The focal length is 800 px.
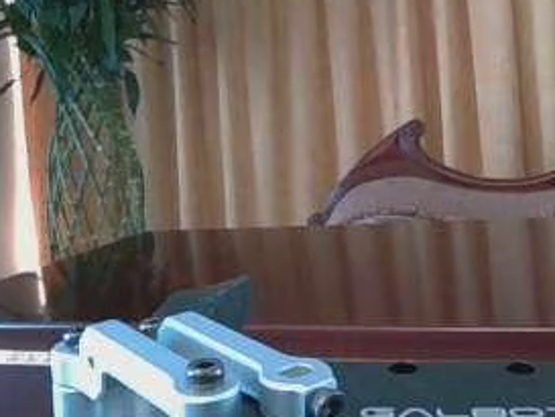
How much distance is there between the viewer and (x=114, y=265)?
3.433 feet

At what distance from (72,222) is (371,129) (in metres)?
1.07

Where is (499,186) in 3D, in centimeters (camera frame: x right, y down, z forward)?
(62.2, -6.0, 219.3)

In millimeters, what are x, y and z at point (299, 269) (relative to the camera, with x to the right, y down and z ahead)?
(27, 66, 900)

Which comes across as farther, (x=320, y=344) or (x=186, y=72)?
(x=186, y=72)

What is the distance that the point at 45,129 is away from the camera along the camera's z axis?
340.0 centimetres

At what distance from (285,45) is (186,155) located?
0.61 meters

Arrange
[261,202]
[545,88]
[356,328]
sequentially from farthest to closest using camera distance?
[261,202] → [545,88] → [356,328]

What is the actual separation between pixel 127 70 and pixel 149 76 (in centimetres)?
55.0

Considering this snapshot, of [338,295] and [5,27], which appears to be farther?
[5,27]

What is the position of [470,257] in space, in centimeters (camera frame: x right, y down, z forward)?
(20.7, 5.3, 84.5)

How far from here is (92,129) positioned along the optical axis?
2575mm

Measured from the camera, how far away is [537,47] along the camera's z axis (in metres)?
2.58

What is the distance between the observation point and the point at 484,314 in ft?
2.16

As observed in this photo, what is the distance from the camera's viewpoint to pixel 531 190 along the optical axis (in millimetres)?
2128

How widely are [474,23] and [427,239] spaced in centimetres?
189.3

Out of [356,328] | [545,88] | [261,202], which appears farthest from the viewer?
[261,202]

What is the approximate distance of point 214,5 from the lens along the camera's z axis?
10.167ft

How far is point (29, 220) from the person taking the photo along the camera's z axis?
3.49 meters

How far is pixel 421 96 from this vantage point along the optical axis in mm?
2805

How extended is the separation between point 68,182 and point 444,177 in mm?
1172

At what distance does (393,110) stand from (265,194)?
2.063 ft

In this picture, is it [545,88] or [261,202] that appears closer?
[545,88]
